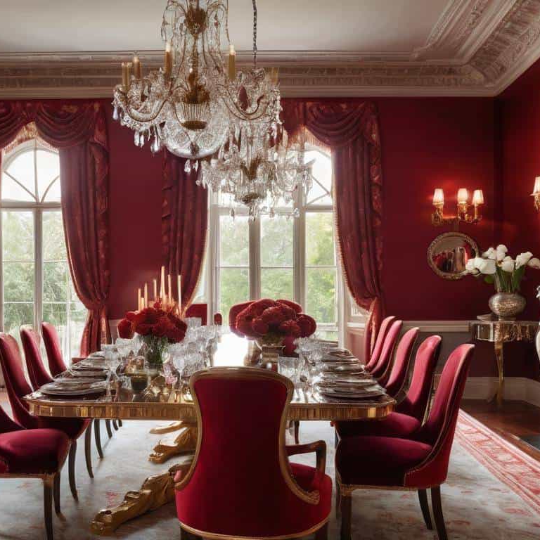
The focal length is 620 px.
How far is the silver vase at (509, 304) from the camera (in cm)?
584.8
